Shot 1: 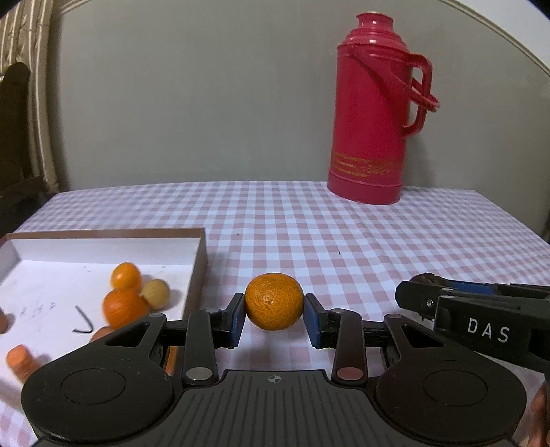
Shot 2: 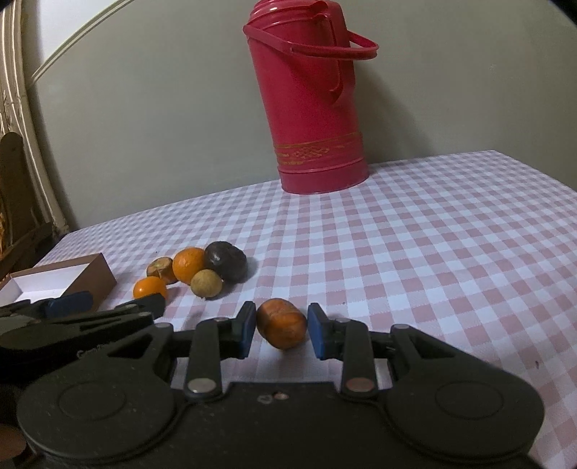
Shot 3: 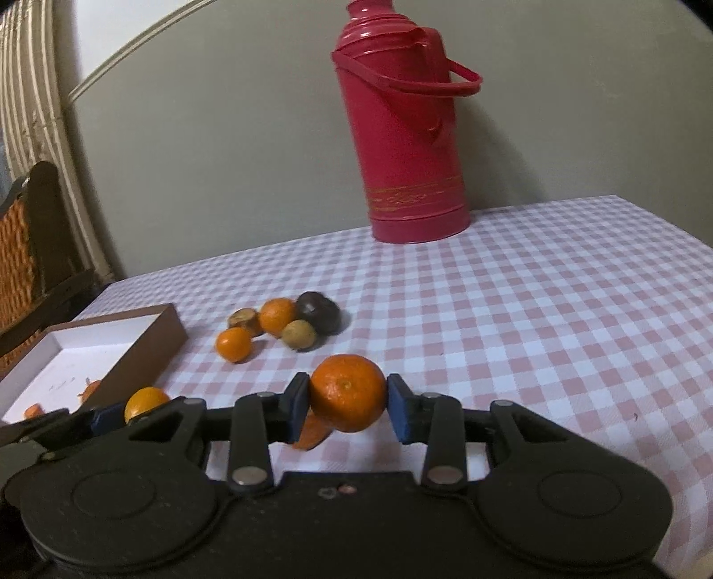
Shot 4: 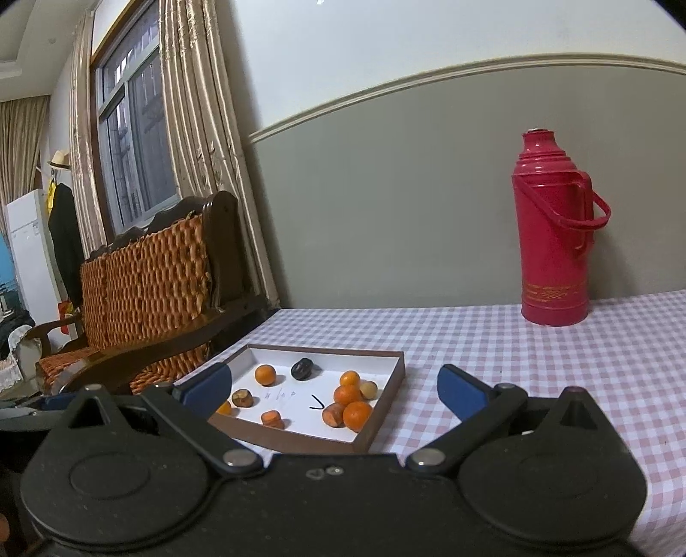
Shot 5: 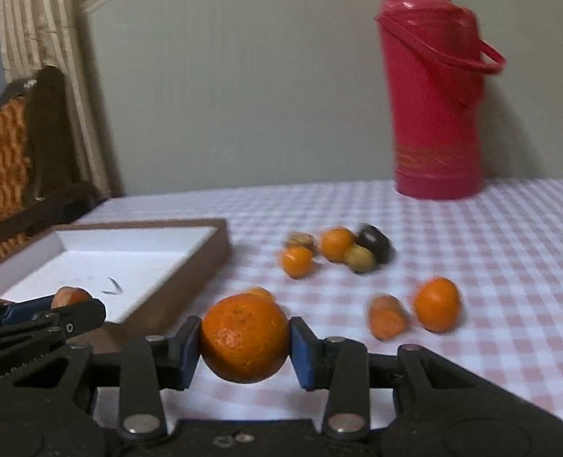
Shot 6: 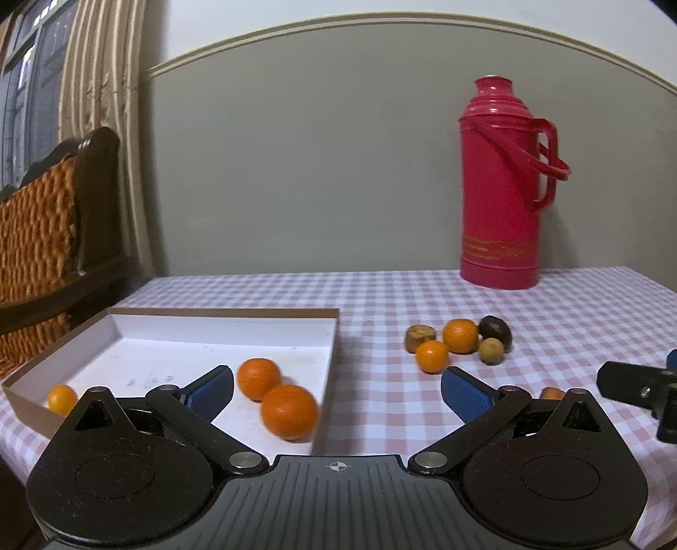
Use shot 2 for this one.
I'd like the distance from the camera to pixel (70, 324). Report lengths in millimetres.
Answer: 103 millimetres
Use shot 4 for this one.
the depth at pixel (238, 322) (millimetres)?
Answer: 883 millimetres
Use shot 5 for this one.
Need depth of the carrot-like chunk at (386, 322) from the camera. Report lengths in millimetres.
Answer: 225 millimetres
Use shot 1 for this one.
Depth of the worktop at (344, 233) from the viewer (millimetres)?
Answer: 339 millimetres
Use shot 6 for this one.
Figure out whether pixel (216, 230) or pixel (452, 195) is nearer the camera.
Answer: pixel (452, 195)
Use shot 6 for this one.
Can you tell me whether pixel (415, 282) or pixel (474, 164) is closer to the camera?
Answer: pixel (474, 164)
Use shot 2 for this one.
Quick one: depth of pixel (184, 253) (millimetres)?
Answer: 245 millimetres
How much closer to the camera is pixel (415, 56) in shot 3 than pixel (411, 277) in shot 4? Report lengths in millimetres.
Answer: 455 millimetres
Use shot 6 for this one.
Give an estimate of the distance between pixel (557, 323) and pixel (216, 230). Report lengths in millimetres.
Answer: 668 millimetres
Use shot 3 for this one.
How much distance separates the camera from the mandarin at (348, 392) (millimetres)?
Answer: 123 millimetres
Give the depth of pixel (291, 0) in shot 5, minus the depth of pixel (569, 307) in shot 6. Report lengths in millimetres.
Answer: 188 millimetres
